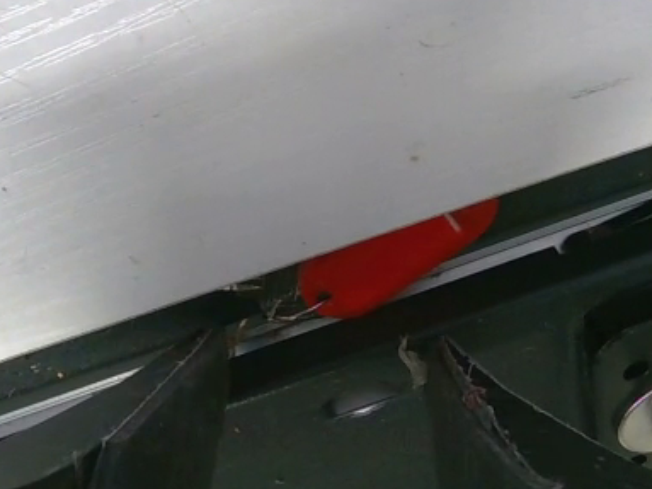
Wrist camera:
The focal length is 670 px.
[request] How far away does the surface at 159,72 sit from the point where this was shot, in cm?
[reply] 10.0
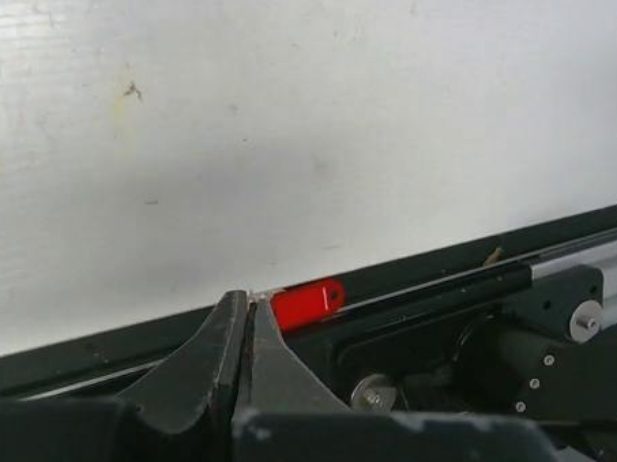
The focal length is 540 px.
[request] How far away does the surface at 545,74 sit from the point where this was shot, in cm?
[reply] 32.3
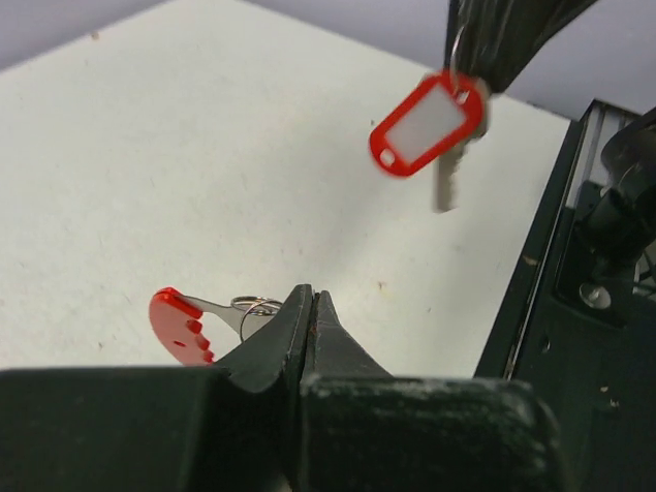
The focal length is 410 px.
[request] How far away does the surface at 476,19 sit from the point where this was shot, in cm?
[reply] 11.9
